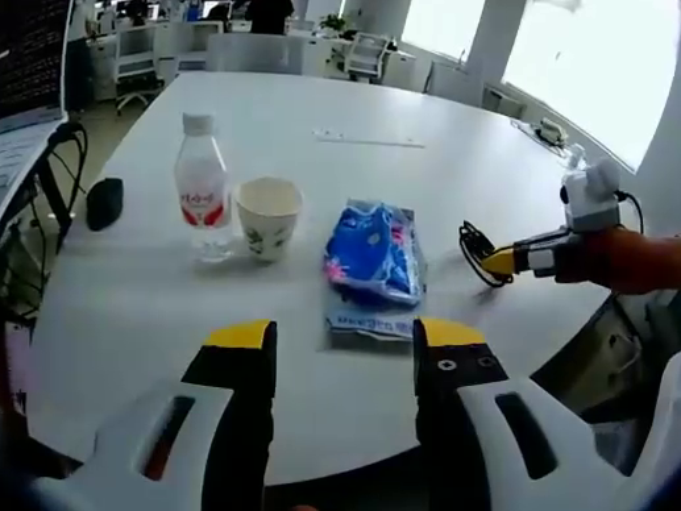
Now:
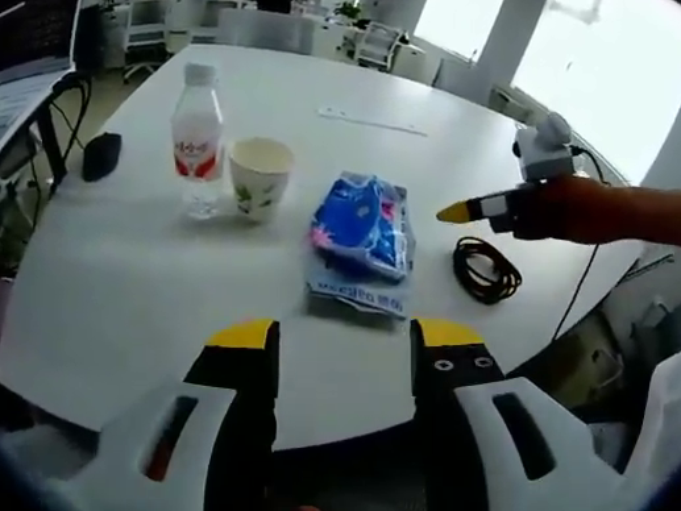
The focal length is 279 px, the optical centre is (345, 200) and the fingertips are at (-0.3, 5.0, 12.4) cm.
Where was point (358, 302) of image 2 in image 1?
[377, 333]
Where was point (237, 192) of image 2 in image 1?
[248, 235]
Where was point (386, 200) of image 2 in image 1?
[395, 225]
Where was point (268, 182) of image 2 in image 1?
[278, 225]
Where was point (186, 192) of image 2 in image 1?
[196, 238]
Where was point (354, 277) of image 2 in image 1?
[371, 307]
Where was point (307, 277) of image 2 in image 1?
[326, 313]
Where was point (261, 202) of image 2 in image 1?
[273, 243]
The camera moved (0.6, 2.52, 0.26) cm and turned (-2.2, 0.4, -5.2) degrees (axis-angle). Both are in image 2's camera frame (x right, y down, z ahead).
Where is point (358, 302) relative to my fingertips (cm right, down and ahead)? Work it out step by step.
In image 1: (377, 333)
Lens distortion: too large to triangulate
Estimated depth ~ 24.9 cm
Right of the camera ~ 1.3 cm
Down from the camera ~ 9.5 cm
Offset = (right, down, depth) - fingertips = (1.3, 9.5, 24.9) - (-0.3, 5.0, 12.4) = (1.6, 4.5, 12.5) cm
Between the fingers? no
